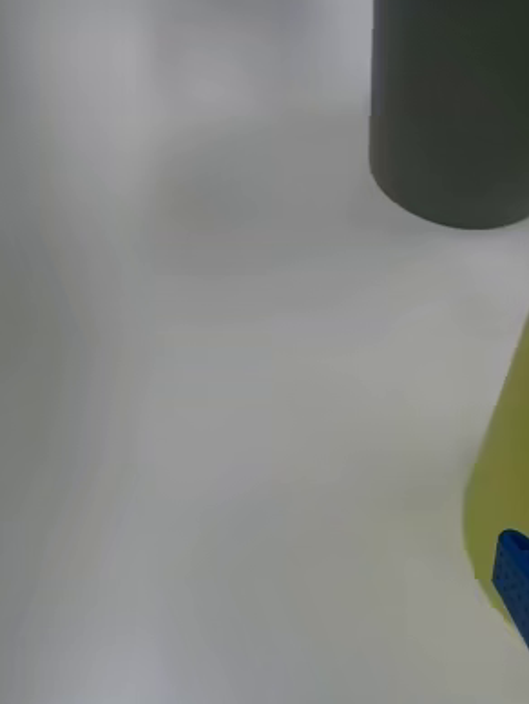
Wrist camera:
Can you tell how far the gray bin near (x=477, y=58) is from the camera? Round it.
The gray bin near (x=477, y=58) sits about 45 cm away.

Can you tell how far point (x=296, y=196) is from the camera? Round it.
Point (x=296, y=196) sits about 60 cm away.

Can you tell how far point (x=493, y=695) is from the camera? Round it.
Point (x=493, y=695) sits about 39 cm away.

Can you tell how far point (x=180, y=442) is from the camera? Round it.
Point (x=180, y=442) sits about 47 cm away.

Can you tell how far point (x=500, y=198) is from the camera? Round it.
Point (x=500, y=198) sits about 55 cm away.

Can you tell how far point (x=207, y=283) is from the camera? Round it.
Point (x=207, y=283) sits about 55 cm away.

